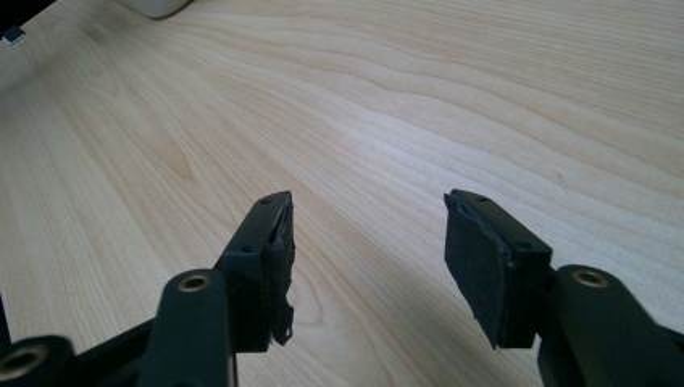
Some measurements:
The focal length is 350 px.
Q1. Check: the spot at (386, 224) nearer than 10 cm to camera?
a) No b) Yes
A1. a

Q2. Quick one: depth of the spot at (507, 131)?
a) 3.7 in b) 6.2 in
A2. b

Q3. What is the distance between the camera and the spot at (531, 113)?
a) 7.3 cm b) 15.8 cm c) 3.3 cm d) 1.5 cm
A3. b

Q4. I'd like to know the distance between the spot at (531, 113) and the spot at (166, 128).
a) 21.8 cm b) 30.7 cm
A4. a

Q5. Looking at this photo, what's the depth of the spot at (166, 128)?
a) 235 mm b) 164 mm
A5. a

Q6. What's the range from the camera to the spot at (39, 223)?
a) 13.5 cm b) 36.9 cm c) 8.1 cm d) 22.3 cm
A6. d

